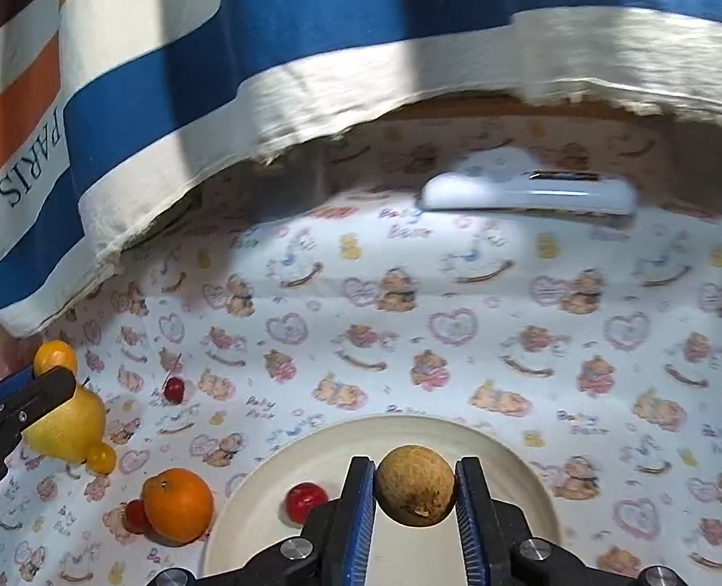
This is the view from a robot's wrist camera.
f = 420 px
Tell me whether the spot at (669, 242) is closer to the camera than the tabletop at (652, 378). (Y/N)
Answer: Y.
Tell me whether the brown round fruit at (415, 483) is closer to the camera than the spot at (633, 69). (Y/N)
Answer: Y.
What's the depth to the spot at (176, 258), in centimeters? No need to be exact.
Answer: Approx. 35 centimeters.
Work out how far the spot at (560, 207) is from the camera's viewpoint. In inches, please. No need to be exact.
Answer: Approx. 9 inches.
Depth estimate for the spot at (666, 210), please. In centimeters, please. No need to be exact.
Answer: Approx. 22 centimeters.
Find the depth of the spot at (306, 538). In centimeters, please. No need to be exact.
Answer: Approx. 8 centimeters.
